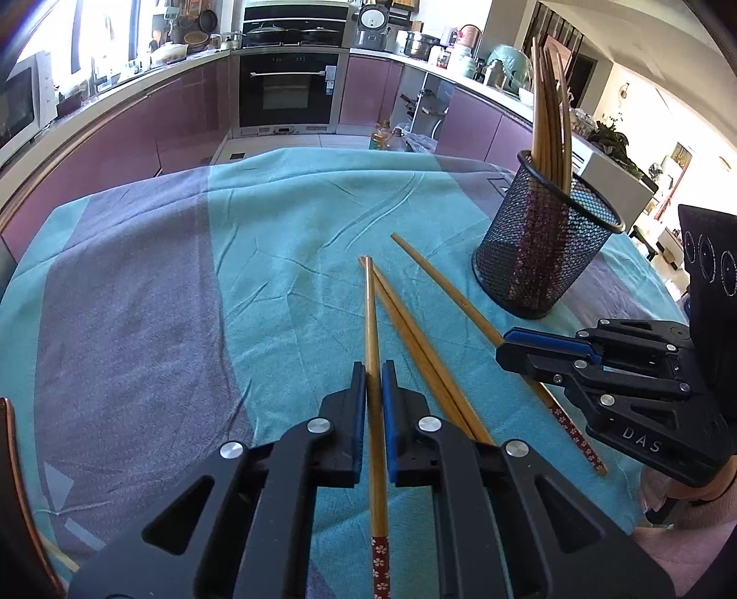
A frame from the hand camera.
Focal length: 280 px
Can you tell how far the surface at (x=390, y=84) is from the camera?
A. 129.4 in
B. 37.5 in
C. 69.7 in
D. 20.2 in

C

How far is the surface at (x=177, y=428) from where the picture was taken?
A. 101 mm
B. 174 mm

A

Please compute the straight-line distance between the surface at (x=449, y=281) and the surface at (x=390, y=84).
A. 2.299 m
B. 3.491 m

A

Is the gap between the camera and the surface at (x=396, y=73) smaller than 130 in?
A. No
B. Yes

B

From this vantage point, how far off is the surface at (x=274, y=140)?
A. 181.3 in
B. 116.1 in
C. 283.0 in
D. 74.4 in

D

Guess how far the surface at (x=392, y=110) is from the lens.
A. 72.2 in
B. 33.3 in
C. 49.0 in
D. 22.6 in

A

